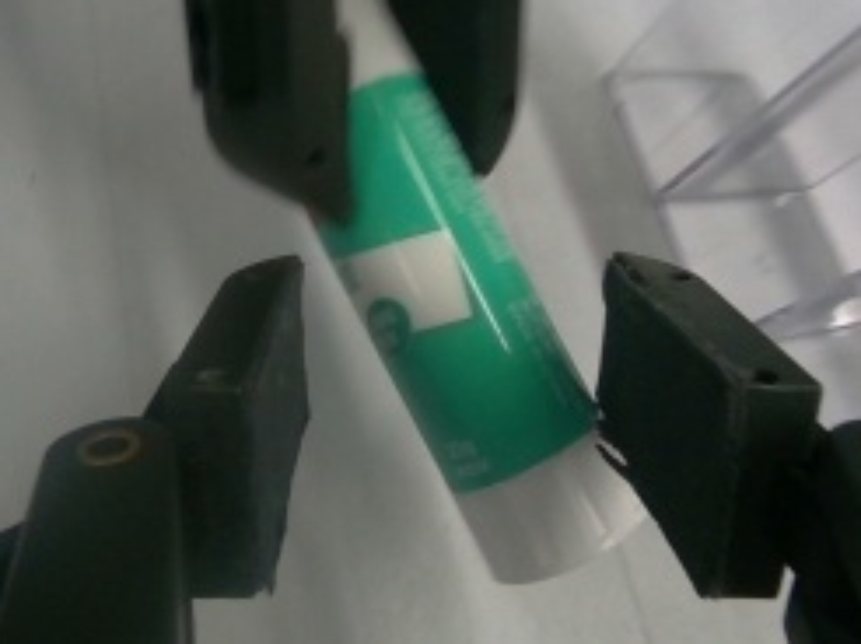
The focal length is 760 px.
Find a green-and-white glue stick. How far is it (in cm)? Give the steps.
Position in the image: (432, 274)
Endpoints: (365, 318), (508, 244)
Size in pixels = √((508 - 365)² + (318 - 244)²) = 161 px
Physical size ≈ 2.2 cm
Depth = focal length · physical size / size in pixels = 760 · 2.2 / 161 = 10.4 cm
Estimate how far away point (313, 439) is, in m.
0.151
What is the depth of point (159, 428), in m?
0.068
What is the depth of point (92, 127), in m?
0.162
